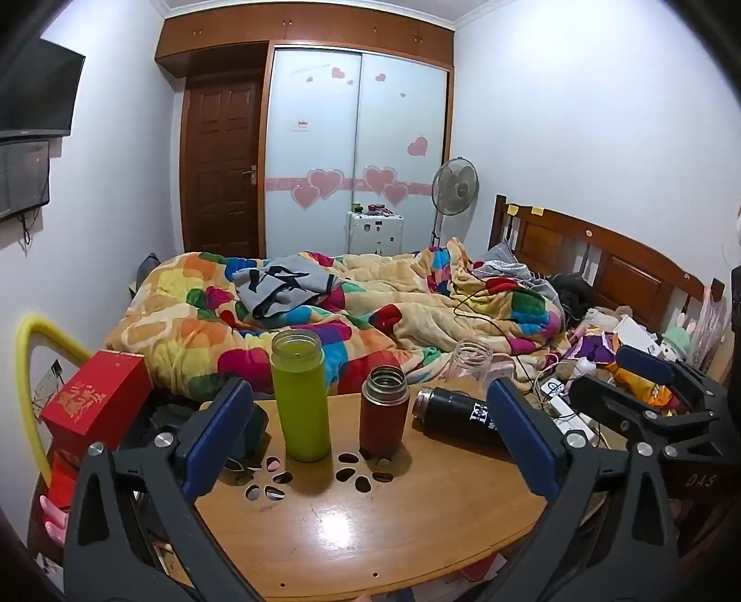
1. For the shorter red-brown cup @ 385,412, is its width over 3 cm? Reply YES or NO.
YES
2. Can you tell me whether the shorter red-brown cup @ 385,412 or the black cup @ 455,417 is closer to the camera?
The shorter red-brown cup
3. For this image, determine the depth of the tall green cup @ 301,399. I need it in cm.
29 cm
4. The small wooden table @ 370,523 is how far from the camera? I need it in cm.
26 cm
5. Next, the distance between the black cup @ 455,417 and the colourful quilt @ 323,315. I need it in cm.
52 cm
